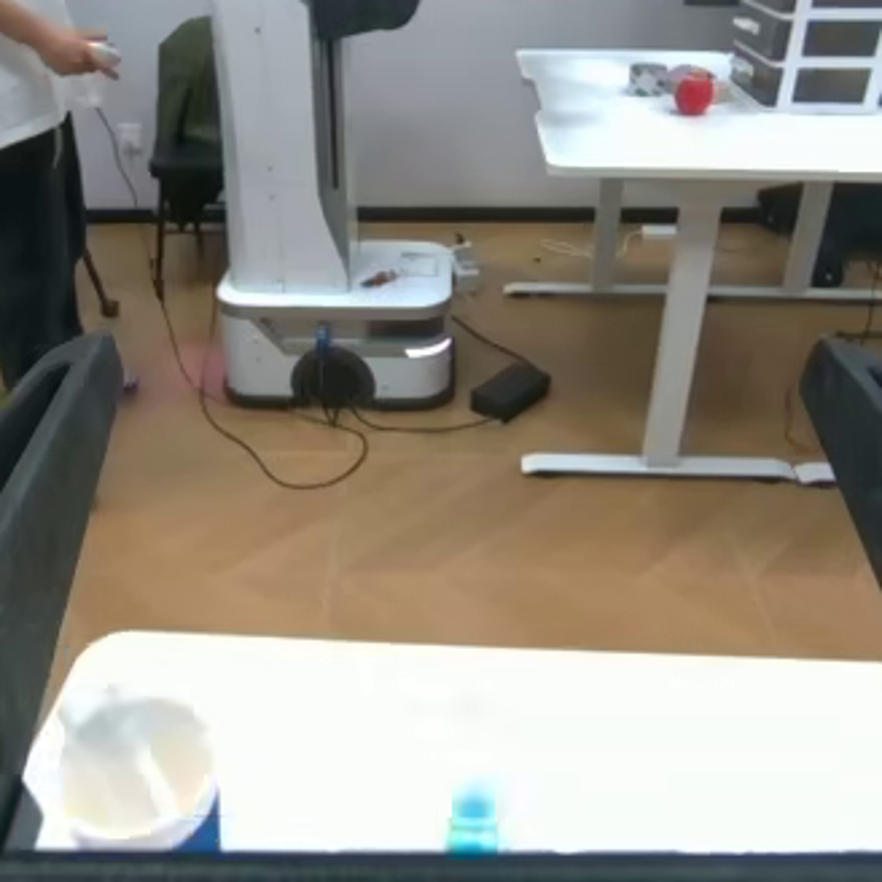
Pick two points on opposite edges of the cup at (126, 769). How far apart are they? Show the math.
True size ~ 6.9 cm
Edges: (63, 769), (213, 769)
Size in the image = 213 - 63 = 150 px
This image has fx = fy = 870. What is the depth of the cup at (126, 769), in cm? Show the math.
Distance = focal length * true size / size in the image = 870 * 6.9 / 150 = 40.0 cm
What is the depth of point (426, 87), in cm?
313.7
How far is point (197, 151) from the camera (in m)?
2.743
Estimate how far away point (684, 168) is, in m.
1.465
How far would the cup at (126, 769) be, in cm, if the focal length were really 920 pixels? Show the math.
Distance = focal length * true size / size in the image = 920 * 6.9 / 150 = 42.3 cm
